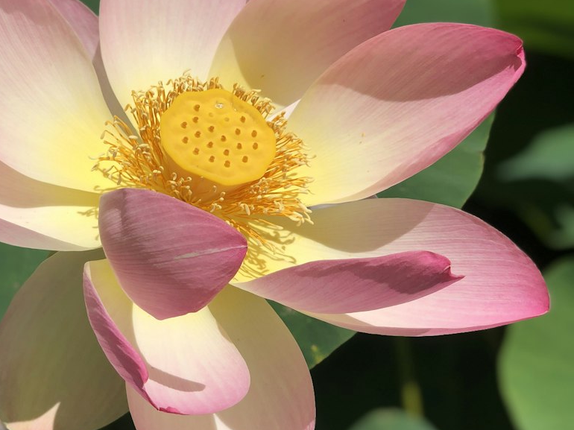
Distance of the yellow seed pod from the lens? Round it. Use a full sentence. The distance between the lens and the yellow seed pod is 16 inches.
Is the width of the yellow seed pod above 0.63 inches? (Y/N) Y.
